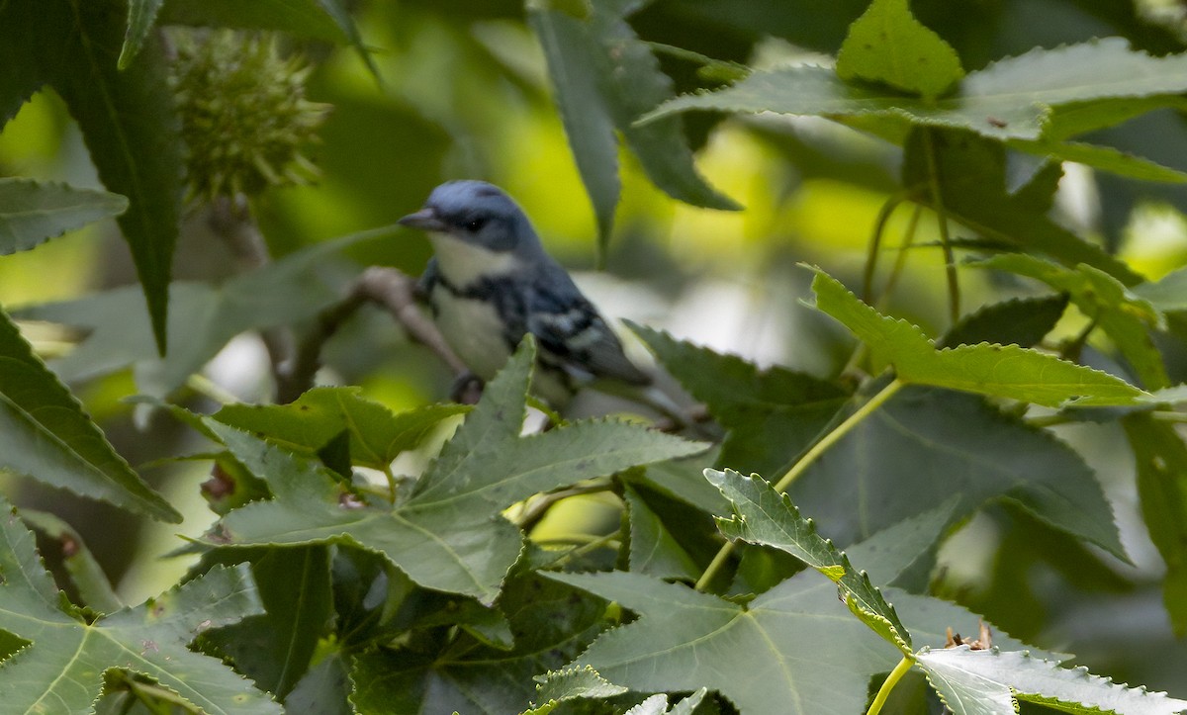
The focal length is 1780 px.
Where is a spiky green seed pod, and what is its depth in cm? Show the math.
Position in the image: (242, 113)
Edges: (219, 30), (265, 188)
Apparent span = √((265 - 219)² + (188 - 30)²) = 165 px
Actual span ≈ 3.9 cm
Distance from the camera = focal length · actual span / apparent span = 1780 · 3.9 / 165 = 42.1 cm
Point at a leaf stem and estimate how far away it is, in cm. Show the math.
Position in the image: (807, 463)
Edges: (693, 586), (895, 378)
Apparent span = √((895 - 693)² + (586 - 378)²) = 290 px
Actual span ≈ 5.7 cm
Distance from the camera = focal length · actual span / apparent span = 1780 · 5.7 / 290 = 35.0 cm
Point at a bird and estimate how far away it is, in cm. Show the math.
Position in the image: (516, 300)
Edges: (423, 207), (673, 415)
Apparent span = √((673 - 423)² + (415 - 207)²) = 325 px
Actual span ≈ 9.2 cm
Distance from the camera = focal length · actual span / apparent span = 1780 · 9.2 / 325 = 50.4 cm
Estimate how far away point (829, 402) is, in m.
0.376
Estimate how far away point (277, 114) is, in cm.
42.5
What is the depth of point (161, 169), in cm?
35.8
